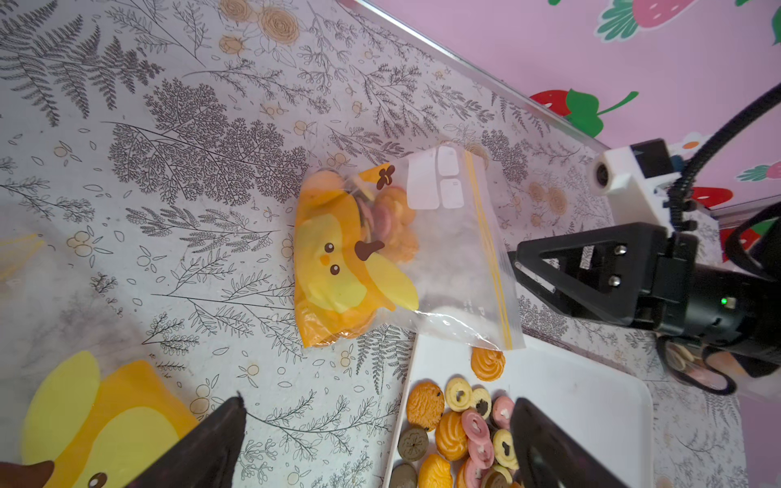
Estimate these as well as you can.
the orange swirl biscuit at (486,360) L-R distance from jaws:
4 inches right
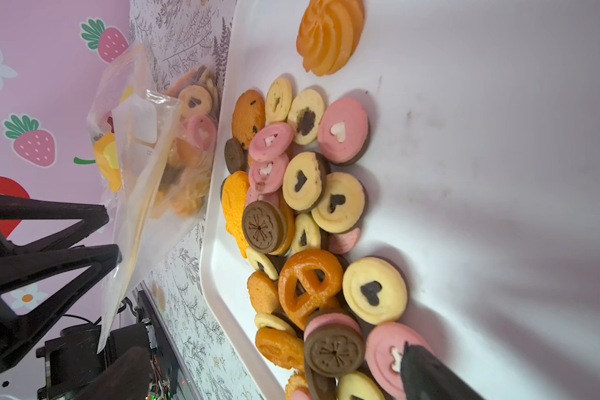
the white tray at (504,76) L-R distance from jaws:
3 inches right
